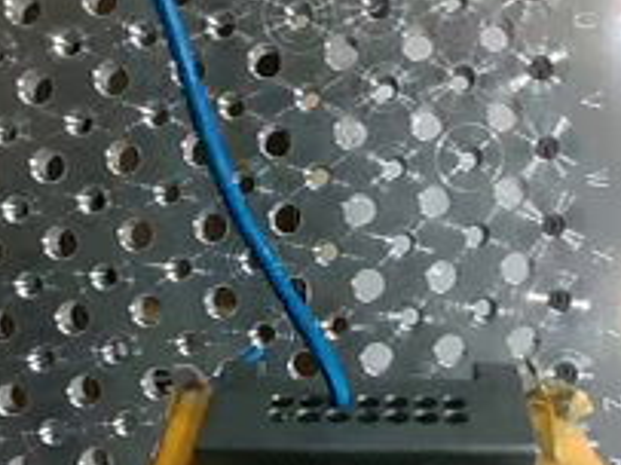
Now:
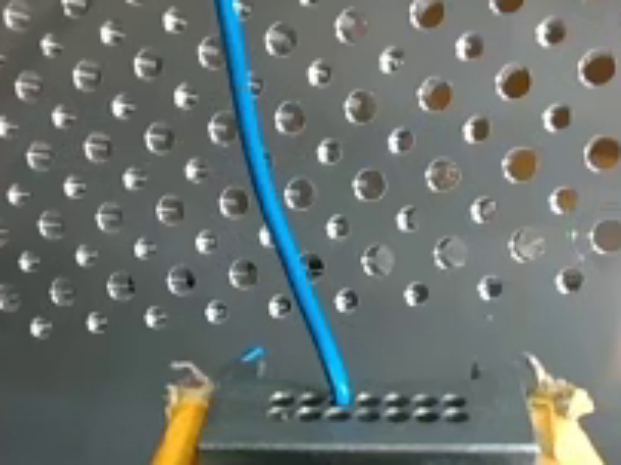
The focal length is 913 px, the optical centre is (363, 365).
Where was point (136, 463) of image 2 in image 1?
out of view
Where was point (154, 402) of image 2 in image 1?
out of view
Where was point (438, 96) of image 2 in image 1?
out of view
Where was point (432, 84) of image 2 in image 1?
out of view
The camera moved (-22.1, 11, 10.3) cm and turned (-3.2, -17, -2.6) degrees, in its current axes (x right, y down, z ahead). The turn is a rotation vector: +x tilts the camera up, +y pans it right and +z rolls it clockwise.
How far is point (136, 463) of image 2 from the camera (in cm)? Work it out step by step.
In image 1: out of view, so can't triangulate
Depth ~ 27.9 cm
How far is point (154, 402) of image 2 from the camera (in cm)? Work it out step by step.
In image 1: out of view, so can't triangulate
Depth ~ 27.4 cm
